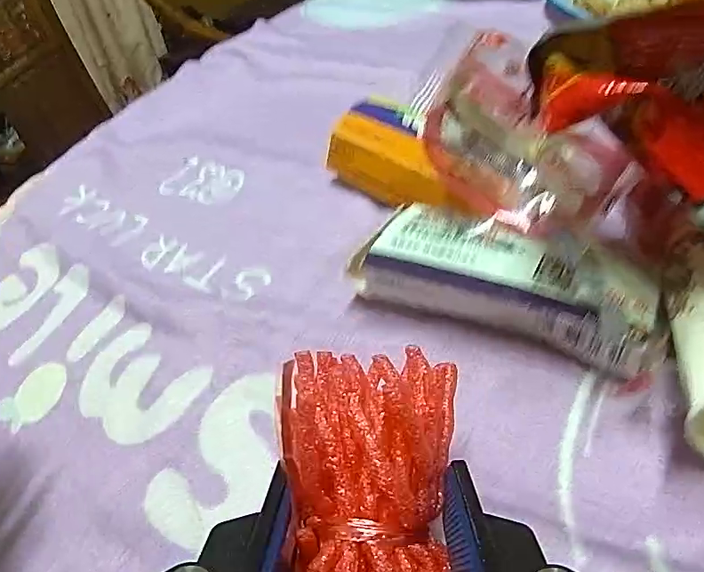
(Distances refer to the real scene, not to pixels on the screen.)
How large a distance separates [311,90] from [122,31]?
1.601 m

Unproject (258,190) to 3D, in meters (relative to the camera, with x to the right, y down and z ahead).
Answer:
(-0.050, -0.051, 0.285)

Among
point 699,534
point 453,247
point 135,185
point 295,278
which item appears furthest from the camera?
point 135,185

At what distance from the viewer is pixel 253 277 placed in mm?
235

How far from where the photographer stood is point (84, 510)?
169mm

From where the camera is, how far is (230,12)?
6.301 ft

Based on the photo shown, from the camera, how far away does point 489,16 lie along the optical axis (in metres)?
0.420

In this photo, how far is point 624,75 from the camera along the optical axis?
13.2 centimetres

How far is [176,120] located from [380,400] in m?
0.326

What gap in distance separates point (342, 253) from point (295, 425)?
0.131 meters

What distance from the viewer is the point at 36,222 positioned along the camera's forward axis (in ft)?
1.055

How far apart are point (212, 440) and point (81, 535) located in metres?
0.061

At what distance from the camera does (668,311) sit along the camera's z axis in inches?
6.10

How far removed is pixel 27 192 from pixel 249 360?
273 mm

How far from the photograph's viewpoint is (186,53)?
66.43 inches

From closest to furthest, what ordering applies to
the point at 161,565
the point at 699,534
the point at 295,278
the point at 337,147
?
the point at 699,534, the point at 161,565, the point at 295,278, the point at 337,147

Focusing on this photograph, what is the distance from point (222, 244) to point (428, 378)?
6.44 inches

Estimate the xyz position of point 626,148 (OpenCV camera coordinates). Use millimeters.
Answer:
(76, -40, 137)

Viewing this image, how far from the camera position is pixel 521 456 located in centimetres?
15.2

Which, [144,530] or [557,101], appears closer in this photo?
[557,101]

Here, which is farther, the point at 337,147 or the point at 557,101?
the point at 337,147

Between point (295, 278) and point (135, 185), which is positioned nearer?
point (295, 278)

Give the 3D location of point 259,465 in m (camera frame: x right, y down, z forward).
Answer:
(-0.031, 0.058, 0.170)
